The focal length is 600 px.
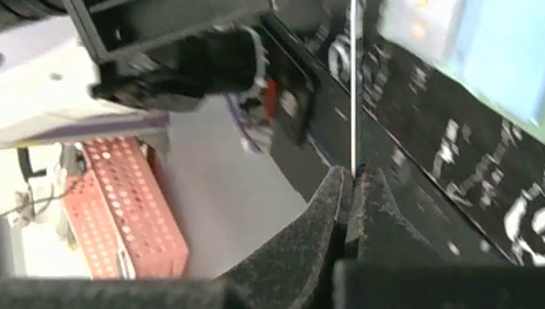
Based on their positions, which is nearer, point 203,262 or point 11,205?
point 203,262

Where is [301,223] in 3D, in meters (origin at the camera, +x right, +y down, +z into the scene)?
(0.005, 0.012, 0.104)

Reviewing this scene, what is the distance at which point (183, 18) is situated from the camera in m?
0.277

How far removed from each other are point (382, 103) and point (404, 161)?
0.146 feet

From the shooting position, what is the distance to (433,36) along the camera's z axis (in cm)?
33.9

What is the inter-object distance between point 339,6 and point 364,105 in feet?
0.265

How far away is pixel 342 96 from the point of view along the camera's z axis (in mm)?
468

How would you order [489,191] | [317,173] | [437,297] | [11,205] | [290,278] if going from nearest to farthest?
[437,297], [290,278], [489,191], [317,173], [11,205]

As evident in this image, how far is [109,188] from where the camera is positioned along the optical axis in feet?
3.042

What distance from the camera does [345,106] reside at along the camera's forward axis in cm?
46.6

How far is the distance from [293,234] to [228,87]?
46.0 cm

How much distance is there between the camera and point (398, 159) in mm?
408

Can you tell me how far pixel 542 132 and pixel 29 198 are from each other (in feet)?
4.565

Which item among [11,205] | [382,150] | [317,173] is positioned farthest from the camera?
[11,205]

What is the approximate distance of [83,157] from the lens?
0.963 m

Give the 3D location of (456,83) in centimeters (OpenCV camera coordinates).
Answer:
(11.0, -4.3, 34.3)

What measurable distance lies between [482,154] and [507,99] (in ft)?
0.151

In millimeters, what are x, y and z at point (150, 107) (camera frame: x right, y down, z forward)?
(-100, -41, 529)

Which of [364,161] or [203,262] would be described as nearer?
[364,161]

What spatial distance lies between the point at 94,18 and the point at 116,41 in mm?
14

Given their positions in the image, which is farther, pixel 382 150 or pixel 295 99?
pixel 295 99

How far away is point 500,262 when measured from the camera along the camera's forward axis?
332 mm

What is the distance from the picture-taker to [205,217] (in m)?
0.804
